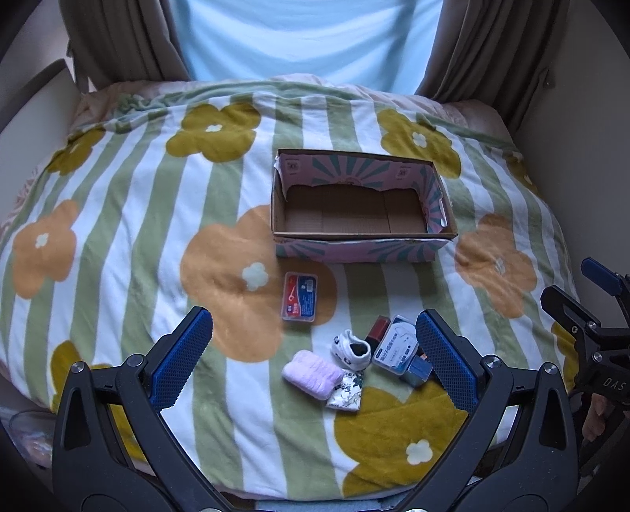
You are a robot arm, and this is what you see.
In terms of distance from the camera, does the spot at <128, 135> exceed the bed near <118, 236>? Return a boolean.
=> true
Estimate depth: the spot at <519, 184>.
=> That's 0.536 meters.
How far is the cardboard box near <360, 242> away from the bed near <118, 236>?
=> 0.477 meters or so.
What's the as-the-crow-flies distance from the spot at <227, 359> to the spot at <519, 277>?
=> It's about 0.669 meters.
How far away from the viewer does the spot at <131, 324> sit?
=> Roughly 0.314 meters.
